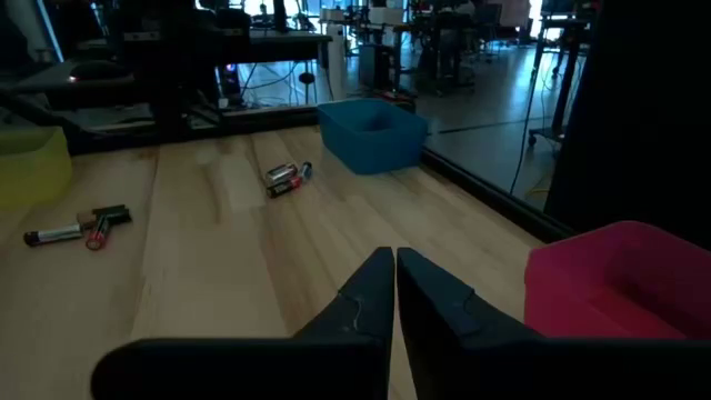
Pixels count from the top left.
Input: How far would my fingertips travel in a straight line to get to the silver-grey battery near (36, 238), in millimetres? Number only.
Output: 433
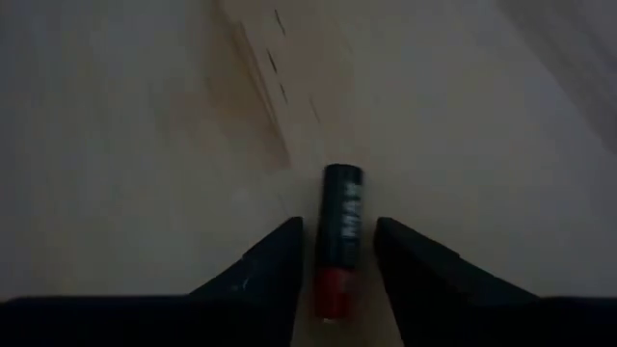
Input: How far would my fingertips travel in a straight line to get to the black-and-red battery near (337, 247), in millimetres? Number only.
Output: 12
